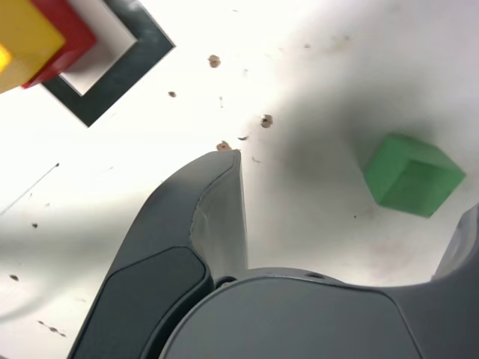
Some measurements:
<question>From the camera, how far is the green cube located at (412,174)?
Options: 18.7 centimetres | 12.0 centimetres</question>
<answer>18.7 centimetres</answer>
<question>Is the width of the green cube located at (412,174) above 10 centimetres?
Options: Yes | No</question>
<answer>No</answer>
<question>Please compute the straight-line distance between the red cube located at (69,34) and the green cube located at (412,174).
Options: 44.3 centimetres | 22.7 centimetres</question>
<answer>22.7 centimetres</answer>
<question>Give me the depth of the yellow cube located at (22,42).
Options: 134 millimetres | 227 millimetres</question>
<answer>134 millimetres</answer>
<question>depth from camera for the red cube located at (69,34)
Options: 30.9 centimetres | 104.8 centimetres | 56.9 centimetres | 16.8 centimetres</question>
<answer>16.8 centimetres</answer>
